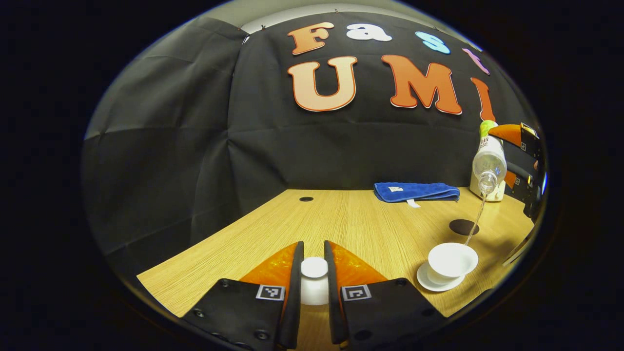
Prompt: Order the spot at (224,154) and the spot at (388,98) by distance to the camera: which is closest?
[1] the spot at (388,98)
[2] the spot at (224,154)
Response: 1

Prompt: What is the true 3D distance from the white lid at (315,266) to the spot at (261,215)?
[1] 67.1 cm
[2] 40.6 cm
Response: 2

Prompt: In this picture, how far from the camera is the wood table at (351,220)?
[1] 29.1 cm
[2] 43.3 cm
Response: 2

Prompt: Need the farther of the spot at (355,242) and the white lid at (315,266) from the camera.
[1] the spot at (355,242)
[2] the white lid at (315,266)
Response: 1

Prompt: Range to the spot at (275,91)?
[1] 115.5 cm
[2] 61.8 cm
Response: 2

